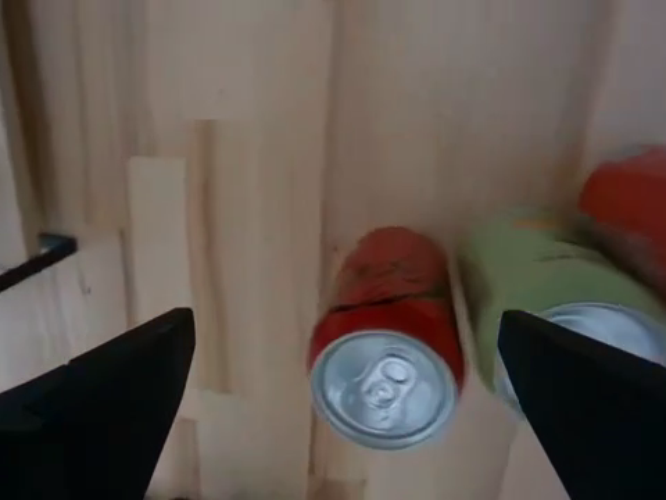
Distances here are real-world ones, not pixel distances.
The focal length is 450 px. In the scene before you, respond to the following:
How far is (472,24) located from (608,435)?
8.69 inches

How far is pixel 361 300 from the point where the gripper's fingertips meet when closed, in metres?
0.070

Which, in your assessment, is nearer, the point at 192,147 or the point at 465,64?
the point at 465,64

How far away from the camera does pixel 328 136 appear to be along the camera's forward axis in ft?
0.879

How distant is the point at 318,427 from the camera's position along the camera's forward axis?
333 mm

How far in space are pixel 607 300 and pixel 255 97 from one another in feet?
0.687

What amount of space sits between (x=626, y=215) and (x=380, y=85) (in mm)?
138

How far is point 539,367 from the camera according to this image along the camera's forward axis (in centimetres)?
9.3

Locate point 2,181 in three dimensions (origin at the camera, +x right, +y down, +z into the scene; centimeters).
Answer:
(-20.3, -4.2, 26.3)

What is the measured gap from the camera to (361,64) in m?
0.252

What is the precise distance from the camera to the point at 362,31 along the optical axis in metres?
0.247

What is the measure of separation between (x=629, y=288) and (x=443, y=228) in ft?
0.410

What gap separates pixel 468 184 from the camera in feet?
0.860

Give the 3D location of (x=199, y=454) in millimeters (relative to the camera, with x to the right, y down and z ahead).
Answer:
(-111, 169, 363)

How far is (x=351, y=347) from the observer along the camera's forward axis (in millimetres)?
167

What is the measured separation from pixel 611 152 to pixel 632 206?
0.065 meters

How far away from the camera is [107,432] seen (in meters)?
0.068

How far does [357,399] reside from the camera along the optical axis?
0.173m

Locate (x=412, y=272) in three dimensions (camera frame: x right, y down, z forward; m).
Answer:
(0.035, 0.010, 0.200)

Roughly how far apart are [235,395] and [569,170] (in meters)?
0.270

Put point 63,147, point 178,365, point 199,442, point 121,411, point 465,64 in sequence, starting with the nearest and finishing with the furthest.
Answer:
point 121,411 → point 178,365 → point 465,64 → point 63,147 → point 199,442

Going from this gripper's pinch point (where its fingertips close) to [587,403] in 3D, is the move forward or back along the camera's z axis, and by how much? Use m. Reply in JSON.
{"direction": "back", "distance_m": 0.030}

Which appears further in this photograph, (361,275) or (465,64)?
(465,64)

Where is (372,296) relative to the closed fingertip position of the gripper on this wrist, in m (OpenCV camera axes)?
(0.011, -0.002, 0.071)

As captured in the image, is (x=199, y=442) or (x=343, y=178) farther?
(x=199, y=442)

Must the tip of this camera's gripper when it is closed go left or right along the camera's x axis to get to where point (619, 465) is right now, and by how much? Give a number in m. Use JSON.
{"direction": "right", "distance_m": 0.042}

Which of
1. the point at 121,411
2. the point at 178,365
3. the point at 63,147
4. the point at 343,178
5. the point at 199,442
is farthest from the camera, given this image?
the point at 199,442
